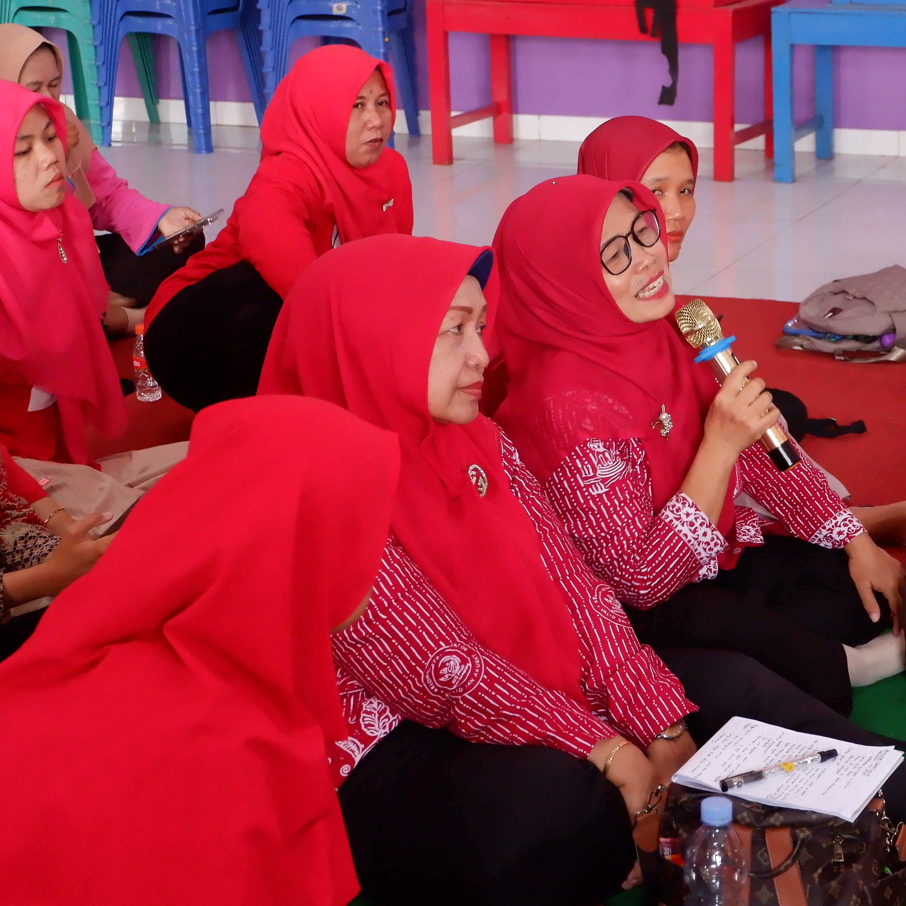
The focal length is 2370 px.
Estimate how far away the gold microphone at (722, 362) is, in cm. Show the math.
Edge pixels: (682, 306), (799, 460)
Physical span parallel to the image plane ≈ 26.1 cm
Apparent span = √((799 - 682)² + (460 - 306)²) = 193 px
Distance from the camera = focal length × physical span / apparent span = 2370 × 26.1 / 193 = 320.5 cm
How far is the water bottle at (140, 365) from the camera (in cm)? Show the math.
Edge pixels: (137, 323), (157, 401)
Physical span parallel to the image plane ≈ 16.2 cm
Apparent span = √((157 - 137)² + (401 - 323)²) = 81 px
Distance from the camera = focal length × physical span / apparent span = 2370 × 16.2 / 81 = 474.0 cm
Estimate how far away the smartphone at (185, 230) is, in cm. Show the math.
Edge pixels: (136, 253), (223, 212)
Physical span parallel to the image plane ≈ 19.8 cm
Apparent span = √((223 - 136)² + (253 - 212)²) = 96 px
Distance from the camera = focal length × physical span / apparent span = 2370 × 19.8 / 96 = 488.8 cm
